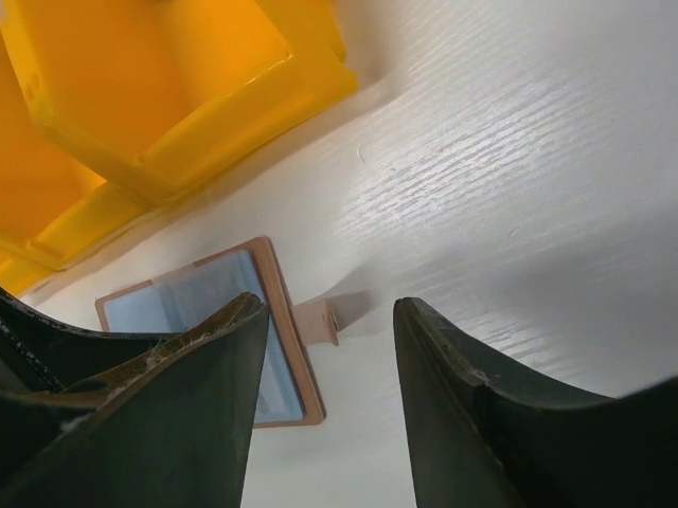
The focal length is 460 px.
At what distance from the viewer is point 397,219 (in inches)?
8.01

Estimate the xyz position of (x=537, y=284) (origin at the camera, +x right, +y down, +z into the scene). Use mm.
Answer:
(77, 12, 178)

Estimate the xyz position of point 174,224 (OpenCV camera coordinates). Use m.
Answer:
(-0.101, -0.018, 0.279)

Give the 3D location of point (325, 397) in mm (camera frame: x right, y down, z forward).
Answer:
(-7, 75, 239)

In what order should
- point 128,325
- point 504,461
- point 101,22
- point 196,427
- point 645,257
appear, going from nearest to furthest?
point 504,461, point 196,427, point 645,257, point 101,22, point 128,325

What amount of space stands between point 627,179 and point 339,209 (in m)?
0.117

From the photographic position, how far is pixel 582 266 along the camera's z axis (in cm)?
16.9

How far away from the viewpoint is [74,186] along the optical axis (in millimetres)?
311

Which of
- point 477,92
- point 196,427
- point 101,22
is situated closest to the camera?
point 196,427

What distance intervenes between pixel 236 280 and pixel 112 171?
8.5 centimetres

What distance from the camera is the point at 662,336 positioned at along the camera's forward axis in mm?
159

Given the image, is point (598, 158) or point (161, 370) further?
point (598, 158)

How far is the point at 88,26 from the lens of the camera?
0.706 ft

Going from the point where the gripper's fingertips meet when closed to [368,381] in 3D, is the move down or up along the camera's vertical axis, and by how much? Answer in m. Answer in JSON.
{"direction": "down", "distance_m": 0.045}

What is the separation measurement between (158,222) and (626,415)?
0.934 ft

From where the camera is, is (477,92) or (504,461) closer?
(504,461)

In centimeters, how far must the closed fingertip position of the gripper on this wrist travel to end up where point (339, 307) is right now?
7.7

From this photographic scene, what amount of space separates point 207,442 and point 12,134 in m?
0.296

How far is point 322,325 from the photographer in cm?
23.3

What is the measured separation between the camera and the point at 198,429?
3.21 inches

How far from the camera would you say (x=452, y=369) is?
8.6 cm

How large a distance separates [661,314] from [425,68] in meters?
0.127

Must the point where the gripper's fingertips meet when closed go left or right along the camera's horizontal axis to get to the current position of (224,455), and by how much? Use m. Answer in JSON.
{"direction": "left", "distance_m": 0.022}

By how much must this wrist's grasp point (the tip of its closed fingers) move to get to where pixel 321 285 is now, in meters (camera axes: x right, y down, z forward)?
(-0.005, -0.002, 0.080)

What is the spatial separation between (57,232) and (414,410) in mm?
241

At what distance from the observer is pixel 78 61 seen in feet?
0.672
